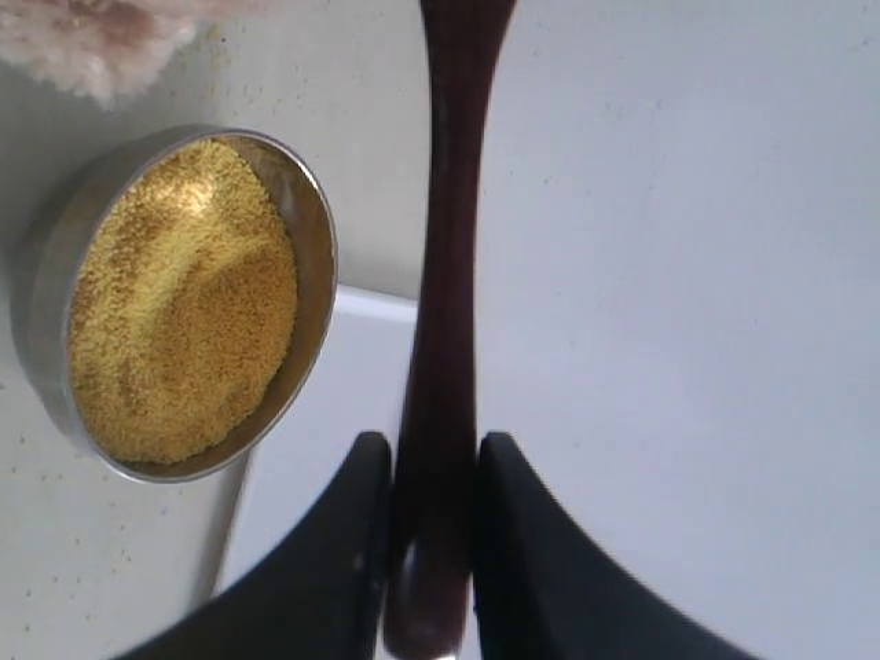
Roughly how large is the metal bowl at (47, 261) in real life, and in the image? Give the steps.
Real size: about 13.2 cm
Edges: (71, 438), (283, 146)
Apparent size = sqrt((283 - 71)^2 + (438 - 146)^2) = 361 px
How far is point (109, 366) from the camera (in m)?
0.242
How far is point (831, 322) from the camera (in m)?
0.480
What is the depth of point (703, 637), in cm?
6.4
